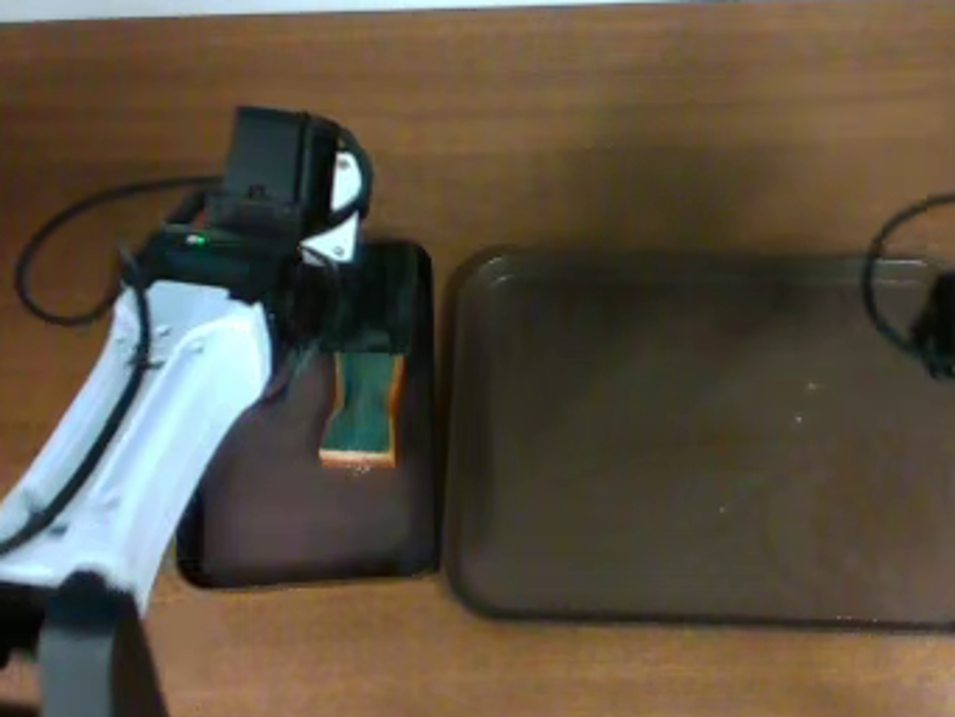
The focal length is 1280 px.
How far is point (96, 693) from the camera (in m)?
0.446
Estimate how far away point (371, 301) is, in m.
0.793
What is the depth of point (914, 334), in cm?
83.0
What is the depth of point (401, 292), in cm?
81.2
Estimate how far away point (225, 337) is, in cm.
57.3
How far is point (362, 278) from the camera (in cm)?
79.3
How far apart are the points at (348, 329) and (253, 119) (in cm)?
16.6
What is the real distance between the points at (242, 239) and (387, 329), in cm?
17.9
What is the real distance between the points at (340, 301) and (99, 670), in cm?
35.0
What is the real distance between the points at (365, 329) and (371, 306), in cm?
1.4
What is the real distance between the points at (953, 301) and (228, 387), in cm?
42.5
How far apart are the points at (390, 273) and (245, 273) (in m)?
0.194
